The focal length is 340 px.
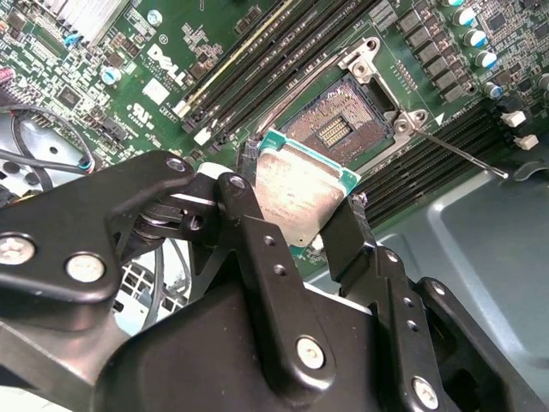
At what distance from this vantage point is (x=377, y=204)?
0.25 metres

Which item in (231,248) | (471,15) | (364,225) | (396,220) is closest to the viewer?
(231,248)

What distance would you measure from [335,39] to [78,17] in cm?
14.2

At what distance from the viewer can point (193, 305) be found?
0.07 m

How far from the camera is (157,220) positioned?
0.355ft

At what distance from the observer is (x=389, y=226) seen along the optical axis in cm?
26.2

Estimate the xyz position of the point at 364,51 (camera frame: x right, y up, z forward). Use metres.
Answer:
(0.052, 0.087, 0.194)

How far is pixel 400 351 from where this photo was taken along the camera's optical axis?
2.98 inches

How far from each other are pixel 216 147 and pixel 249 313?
0.15m

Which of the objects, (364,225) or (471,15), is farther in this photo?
(471,15)

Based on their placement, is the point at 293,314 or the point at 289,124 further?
the point at 289,124

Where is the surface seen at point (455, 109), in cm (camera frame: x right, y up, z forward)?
(11.5, 5.9, 21.2)

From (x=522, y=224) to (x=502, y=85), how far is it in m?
0.08

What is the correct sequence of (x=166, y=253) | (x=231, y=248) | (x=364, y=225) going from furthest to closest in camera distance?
1. (x=166, y=253)
2. (x=364, y=225)
3. (x=231, y=248)

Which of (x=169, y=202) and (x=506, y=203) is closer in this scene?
(x=169, y=202)

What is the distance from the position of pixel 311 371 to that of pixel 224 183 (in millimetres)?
70

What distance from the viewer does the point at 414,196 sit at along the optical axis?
0.813 ft

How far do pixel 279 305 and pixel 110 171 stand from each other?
5.9cm

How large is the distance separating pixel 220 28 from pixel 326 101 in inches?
2.96

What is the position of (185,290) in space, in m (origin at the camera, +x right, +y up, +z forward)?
(-0.082, -0.082, 0.318)

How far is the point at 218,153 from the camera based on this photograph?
23.4cm

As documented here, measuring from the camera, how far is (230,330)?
6.9 cm

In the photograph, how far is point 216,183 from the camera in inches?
4.67
